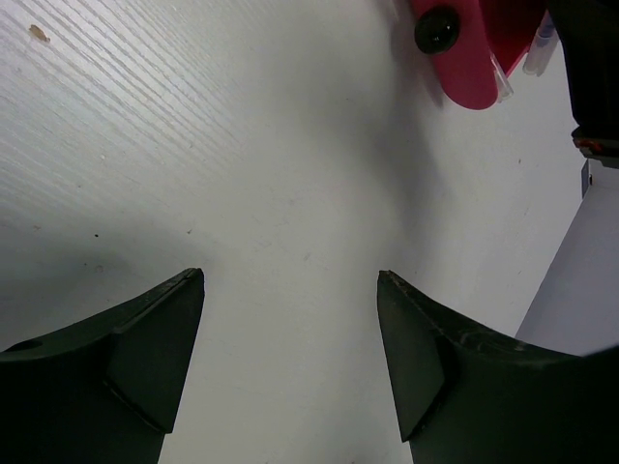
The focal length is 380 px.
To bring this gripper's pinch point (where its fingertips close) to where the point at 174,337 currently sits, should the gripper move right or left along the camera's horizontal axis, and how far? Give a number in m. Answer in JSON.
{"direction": "left", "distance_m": 0.034}

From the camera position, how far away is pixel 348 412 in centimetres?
39.8

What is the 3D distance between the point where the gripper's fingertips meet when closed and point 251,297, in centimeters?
12.0

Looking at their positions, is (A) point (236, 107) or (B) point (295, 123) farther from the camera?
(B) point (295, 123)

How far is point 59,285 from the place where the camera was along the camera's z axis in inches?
7.10

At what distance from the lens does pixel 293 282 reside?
0.937ft

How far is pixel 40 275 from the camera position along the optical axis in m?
0.17

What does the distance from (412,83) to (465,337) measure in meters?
0.28

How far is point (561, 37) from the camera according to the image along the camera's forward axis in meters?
0.22

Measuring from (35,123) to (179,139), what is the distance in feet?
0.21

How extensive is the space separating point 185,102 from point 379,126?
0.16m

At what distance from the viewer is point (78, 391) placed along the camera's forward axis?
68mm

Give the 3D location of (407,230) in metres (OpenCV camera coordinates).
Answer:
(0.102, -0.005, 0.368)

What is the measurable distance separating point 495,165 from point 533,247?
28.3cm

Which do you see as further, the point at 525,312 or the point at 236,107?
the point at 525,312

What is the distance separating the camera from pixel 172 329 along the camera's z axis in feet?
0.38

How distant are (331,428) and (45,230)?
12.86 inches

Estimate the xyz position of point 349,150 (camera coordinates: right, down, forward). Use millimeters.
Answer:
(35, -64, 283)

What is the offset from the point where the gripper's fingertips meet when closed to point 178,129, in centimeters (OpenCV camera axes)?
(-5.9, -7.2, 4.6)

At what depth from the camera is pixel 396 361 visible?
118 millimetres

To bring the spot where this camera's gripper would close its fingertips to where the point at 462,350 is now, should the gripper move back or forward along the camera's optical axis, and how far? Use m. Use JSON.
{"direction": "back", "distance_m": 0.078}

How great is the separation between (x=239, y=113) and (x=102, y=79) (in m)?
0.07

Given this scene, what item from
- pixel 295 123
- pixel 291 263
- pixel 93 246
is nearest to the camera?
pixel 93 246

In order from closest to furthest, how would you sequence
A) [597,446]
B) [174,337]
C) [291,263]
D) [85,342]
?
[597,446]
[85,342]
[174,337]
[291,263]

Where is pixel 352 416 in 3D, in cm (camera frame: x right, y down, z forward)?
(5.4, 19.4, 40.6)

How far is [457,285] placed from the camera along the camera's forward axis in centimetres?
48.5

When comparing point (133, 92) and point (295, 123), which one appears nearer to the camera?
point (133, 92)
